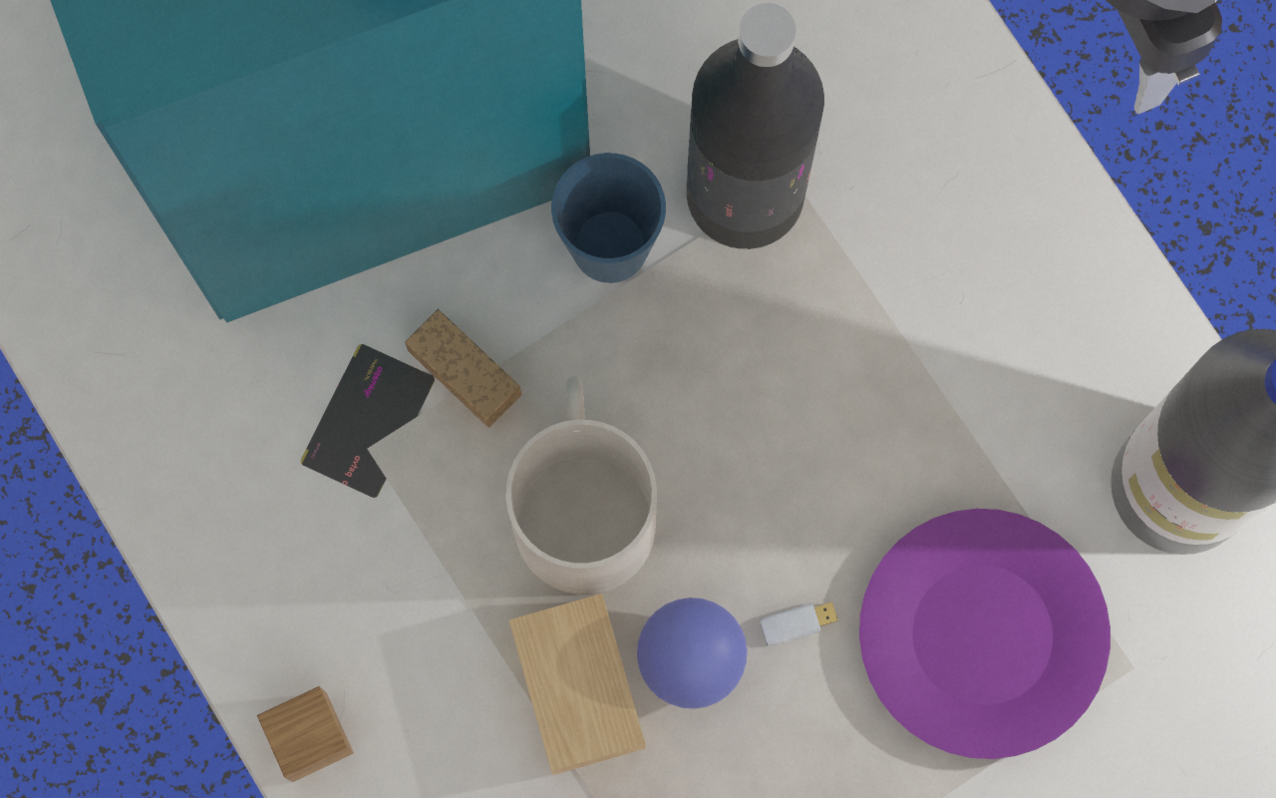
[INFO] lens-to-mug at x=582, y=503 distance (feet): 5
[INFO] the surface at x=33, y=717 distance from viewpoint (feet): 8
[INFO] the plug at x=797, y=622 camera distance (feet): 5
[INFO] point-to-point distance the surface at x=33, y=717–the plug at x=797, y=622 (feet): 3
